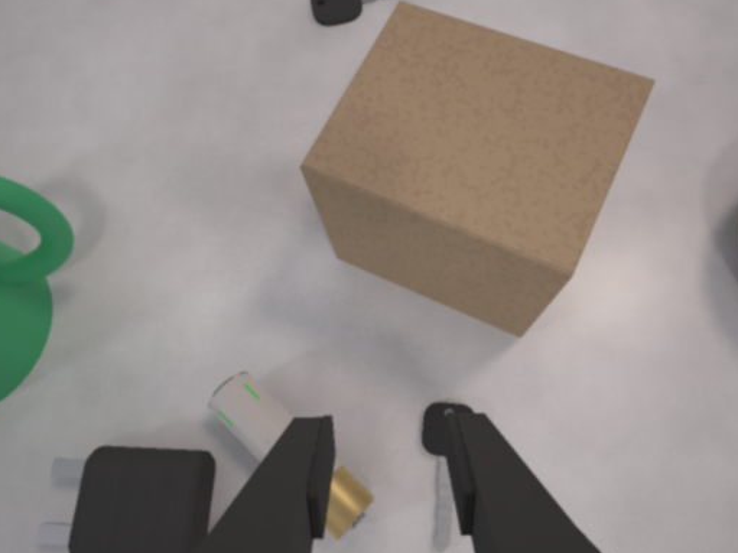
[request] Report the horizontal and vertical correction that brings the gripper in line with the box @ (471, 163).
[reply] 0.9 inches right, 2.2 inches up
[request] How far do the arm's fingertips sit from the battery?
[reply] 2.4 inches
[request] Which of the key @ (436, 449) and the charger has the smaller distance to the fingertips?
[reply] the key
